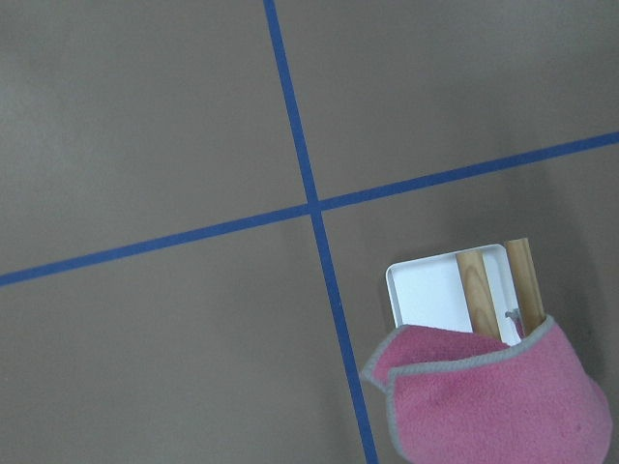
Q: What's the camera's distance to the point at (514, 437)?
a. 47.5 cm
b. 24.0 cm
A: b.
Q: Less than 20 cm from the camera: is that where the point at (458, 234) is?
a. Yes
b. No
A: b.
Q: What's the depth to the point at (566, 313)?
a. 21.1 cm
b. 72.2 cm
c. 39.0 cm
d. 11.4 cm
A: c.
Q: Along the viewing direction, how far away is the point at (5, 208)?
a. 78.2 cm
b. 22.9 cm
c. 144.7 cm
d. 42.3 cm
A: d.
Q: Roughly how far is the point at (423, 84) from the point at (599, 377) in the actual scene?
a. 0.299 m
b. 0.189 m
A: a.
